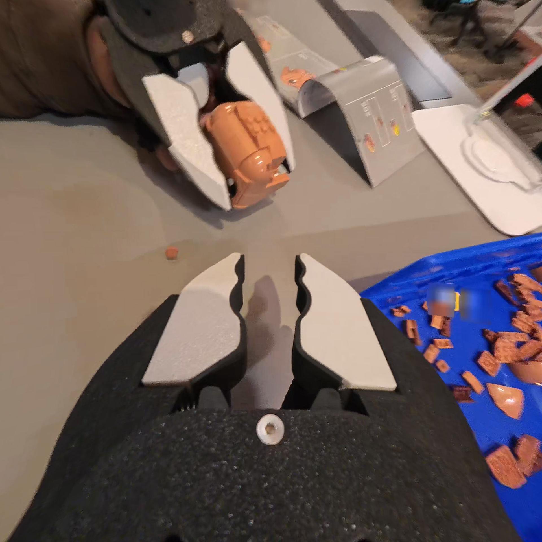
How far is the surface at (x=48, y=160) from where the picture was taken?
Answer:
Maybe 20.7 centimetres.
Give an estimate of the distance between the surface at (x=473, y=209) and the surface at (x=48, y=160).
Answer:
Estimated: 47.3 centimetres.
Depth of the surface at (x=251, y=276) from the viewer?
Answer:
That's 20.4 centimetres.
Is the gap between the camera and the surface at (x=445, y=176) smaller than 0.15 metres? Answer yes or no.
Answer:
no
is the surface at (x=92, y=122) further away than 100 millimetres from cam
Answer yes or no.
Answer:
yes
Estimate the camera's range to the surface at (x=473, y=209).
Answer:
About 29.4 centimetres.
